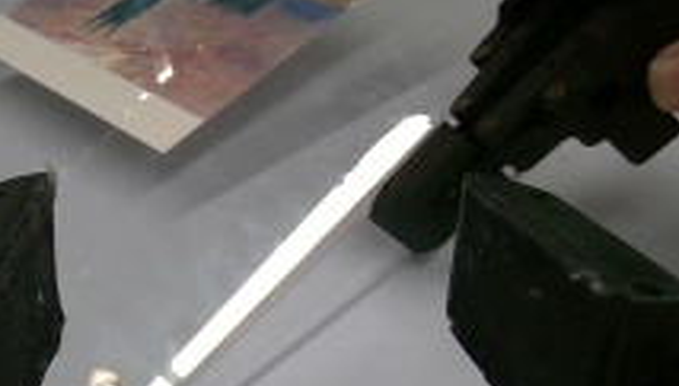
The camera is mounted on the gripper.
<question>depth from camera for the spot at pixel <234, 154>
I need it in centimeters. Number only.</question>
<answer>29.5</answer>
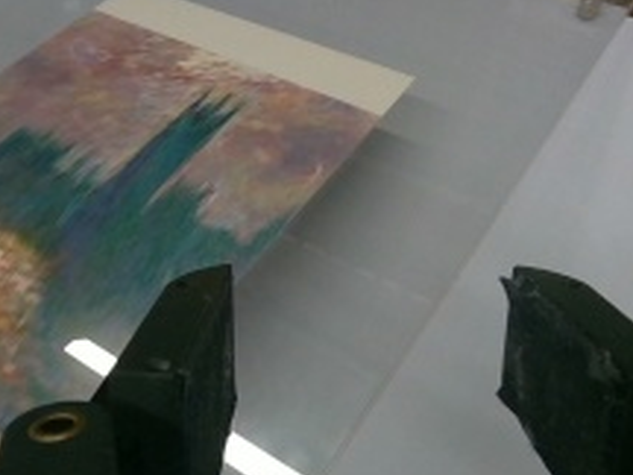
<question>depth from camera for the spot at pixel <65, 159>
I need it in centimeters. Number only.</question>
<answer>25.8</answer>
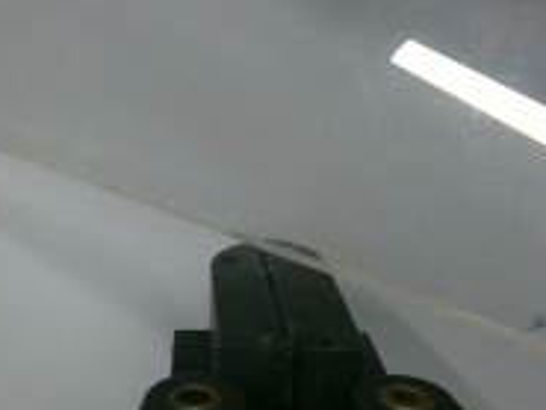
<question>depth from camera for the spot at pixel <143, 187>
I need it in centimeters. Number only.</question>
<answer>12.9</answer>
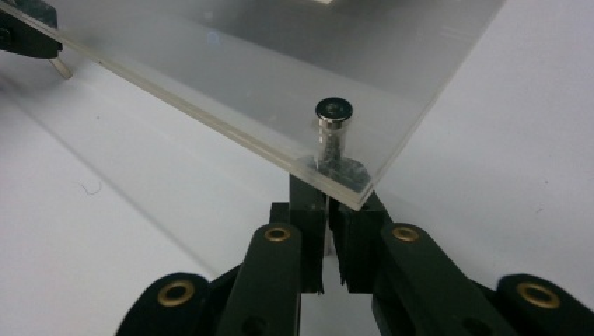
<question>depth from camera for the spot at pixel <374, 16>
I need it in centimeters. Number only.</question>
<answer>18.9</answer>
